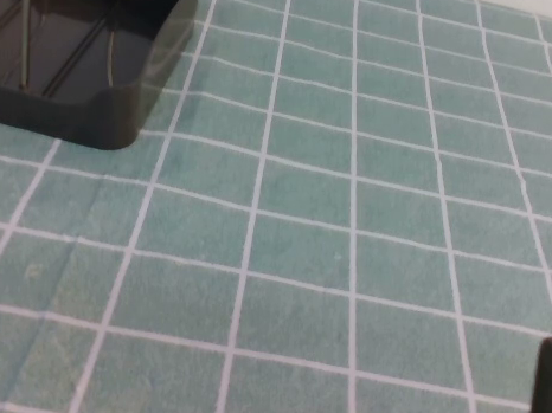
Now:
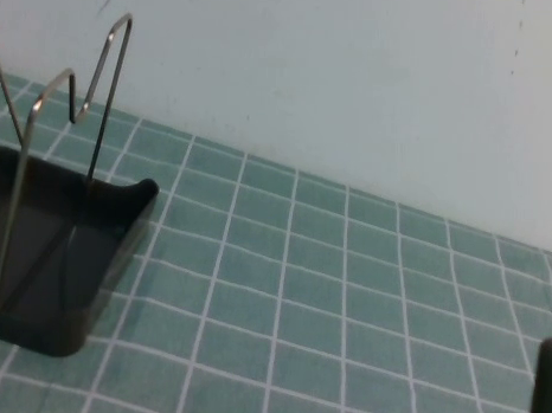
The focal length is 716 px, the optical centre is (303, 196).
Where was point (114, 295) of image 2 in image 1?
[164, 91]
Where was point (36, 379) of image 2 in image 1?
[85, 171]
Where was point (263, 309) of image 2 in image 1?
[336, 104]
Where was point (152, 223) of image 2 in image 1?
[198, 22]
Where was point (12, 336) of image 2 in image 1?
[52, 130]
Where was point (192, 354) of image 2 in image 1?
[262, 146]
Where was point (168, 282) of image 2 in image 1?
[225, 78]
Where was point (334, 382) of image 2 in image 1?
[429, 172]
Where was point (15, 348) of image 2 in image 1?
[58, 142]
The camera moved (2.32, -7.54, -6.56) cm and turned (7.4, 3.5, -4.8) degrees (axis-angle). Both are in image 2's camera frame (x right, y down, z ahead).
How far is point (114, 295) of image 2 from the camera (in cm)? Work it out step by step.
Same point in image 1: (164, 91)
Lens distortion: small
With the camera's turn undone = (164, 91) rotated by (-7.4, -3.5, 4.8) degrees = (125, 170)
Disparity in y = 170 - 295 = -125 px
Pixels from centre = 170 - 196 = -26 px
Depth = (focal length · move down - pixels from centre · move ahead) / disparity = (716 · (-7.54) - (-26) · (-6.56)) / (-125) = (-5398.64 - 170.56) / (-125) = -5569.2 / (-125) = 44.6 cm
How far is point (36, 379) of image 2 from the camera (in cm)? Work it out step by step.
Same point in image 1: (85, 171)
Lens distortion: small
With the camera's turn undone = (85, 171) rotated by (-7.4, -3.5, 4.8) degrees = (35, 244)
Disparity in y = 244 - 379 = -135 px
Pixels from centre = 244 - 196 = 48 px
Depth = (focal length · move down - pixels from centre · move ahead) / disparity = (716 · (-7.54) - 48 · (-6.56)) / (-135) = (-5398.64 - (-314.88)) / (-135) = -5083.76 / (-135) = 37.7 cm
